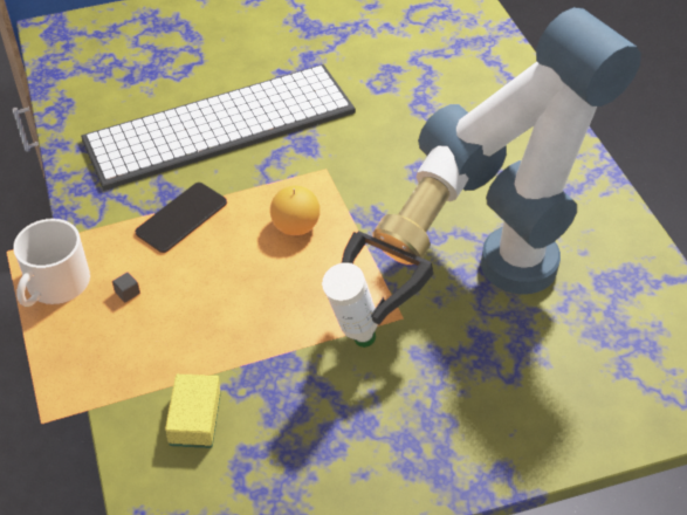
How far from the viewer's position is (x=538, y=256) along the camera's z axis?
4.724 ft

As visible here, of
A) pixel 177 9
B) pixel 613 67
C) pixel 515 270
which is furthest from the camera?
pixel 177 9

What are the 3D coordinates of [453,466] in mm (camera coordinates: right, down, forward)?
(136, 258, 1278)

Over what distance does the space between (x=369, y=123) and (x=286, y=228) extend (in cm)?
29.7

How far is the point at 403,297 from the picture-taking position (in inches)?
51.56

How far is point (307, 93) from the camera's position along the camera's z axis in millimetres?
1728

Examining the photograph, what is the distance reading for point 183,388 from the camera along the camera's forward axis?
130.7 cm

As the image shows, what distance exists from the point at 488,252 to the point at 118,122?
0.663 m

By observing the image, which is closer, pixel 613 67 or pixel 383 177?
pixel 613 67

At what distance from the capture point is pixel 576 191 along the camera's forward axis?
159.6 cm

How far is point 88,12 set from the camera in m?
1.910

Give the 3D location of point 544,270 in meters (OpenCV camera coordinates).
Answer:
(0.278, 0.019, 1.443)

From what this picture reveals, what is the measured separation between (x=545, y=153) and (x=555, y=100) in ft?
0.244

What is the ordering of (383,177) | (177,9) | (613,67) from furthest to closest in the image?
(177,9)
(383,177)
(613,67)

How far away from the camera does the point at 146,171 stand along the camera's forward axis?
1606mm

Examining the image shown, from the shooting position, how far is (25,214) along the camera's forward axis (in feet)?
9.044

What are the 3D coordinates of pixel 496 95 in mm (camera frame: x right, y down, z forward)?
(195, -207, 1329)

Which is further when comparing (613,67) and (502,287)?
(502,287)

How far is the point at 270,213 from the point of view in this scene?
4.949 feet

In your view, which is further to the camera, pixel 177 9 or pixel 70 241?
pixel 177 9

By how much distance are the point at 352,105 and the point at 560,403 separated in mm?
629

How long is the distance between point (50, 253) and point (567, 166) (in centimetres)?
73.9

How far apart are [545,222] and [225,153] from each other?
55.4 cm
